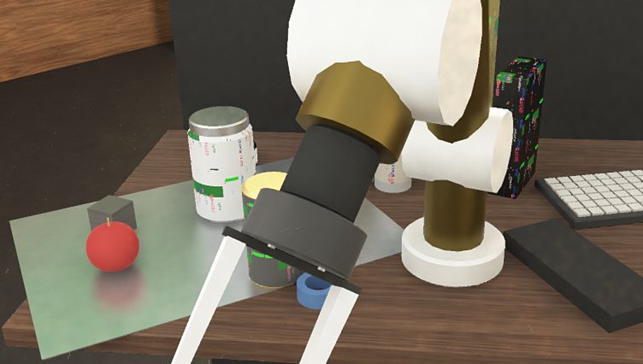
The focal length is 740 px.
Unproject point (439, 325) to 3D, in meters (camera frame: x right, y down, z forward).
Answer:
(0.125, 0.153, 0.783)

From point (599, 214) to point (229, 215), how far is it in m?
0.488

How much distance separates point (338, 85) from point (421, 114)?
55mm

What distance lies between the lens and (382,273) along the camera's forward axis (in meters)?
0.879

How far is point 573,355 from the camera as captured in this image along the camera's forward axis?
0.734 meters

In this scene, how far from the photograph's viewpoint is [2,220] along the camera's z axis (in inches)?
103.28

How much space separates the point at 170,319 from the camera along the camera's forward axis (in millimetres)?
806

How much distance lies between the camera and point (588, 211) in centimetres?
96.9

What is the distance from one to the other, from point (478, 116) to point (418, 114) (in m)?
0.323

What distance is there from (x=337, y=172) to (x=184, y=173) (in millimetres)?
735

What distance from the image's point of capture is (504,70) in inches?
39.19

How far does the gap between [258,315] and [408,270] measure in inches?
7.36

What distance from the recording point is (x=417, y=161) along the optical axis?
31.85 inches

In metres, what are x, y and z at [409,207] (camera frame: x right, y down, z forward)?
(0.122, 0.035, 1.026)

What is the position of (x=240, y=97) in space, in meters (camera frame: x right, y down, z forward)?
(-0.152, -0.159, 1.394)

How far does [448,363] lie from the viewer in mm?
752

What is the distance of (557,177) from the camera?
1.065 meters

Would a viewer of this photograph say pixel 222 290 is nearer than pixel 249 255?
Yes

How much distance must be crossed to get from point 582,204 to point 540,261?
0.175 m
